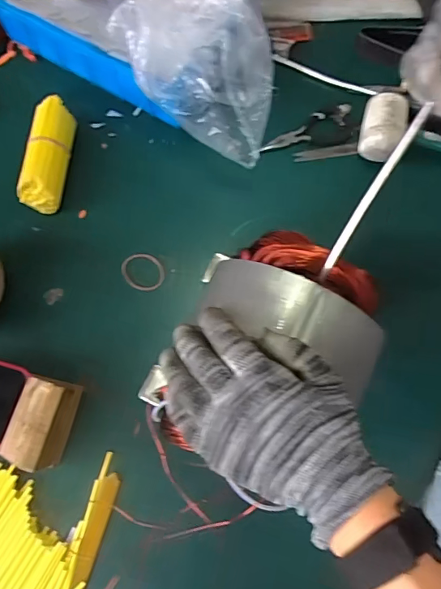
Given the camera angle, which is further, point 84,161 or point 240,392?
point 84,161

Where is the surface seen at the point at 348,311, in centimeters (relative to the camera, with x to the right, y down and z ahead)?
(9.2, 1.2, 32.8)

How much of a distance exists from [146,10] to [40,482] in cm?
50.3

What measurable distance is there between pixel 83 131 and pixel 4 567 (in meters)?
0.483

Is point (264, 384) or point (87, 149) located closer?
point (264, 384)

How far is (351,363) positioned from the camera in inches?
12.54

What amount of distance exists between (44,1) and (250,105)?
0.258m

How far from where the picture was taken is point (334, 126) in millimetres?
563

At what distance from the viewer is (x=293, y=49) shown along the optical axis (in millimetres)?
581

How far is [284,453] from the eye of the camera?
27.7 centimetres

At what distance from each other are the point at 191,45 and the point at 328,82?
179 mm

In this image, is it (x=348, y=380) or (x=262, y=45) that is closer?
(x=348, y=380)

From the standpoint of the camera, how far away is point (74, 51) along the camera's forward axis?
51.2 cm

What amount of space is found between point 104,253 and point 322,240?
10.22 inches

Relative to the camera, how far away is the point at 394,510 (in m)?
0.261

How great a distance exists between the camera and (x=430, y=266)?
1.684 feet

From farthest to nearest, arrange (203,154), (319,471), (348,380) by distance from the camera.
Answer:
(203,154) > (348,380) > (319,471)

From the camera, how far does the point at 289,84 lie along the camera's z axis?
1.914ft

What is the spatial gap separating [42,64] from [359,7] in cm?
41.7

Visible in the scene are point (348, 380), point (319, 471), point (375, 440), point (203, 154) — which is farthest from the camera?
point (203, 154)

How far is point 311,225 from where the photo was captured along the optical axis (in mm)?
548

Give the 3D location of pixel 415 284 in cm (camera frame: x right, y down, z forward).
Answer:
(21.9, -1.1, 51.3)

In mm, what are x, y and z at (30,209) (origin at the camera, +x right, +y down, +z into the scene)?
(-223, -100, 537)
